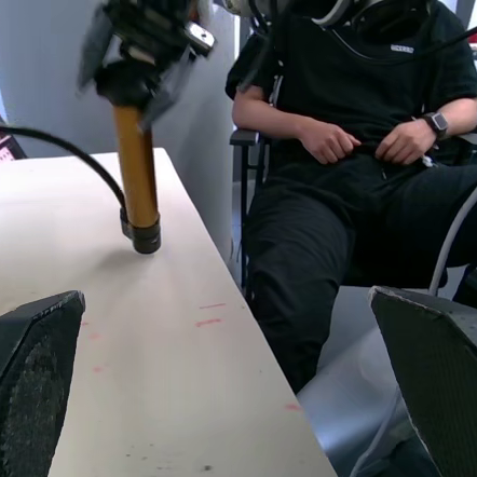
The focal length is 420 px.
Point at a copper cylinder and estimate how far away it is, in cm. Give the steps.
Location: (137, 166)
Endpoints: (121, 168), (153, 164)
Size in the image = √((153 − 121)² + (168 − 164)²) = 32 px
Actual size ≈ 2.7 cm
Depth = focal length × actual size ÷ size in the image = 420 × 2.7 ÷ 32 = 35.4 cm
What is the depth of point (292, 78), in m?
1.003
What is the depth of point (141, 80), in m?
0.294
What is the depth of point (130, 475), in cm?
22.4
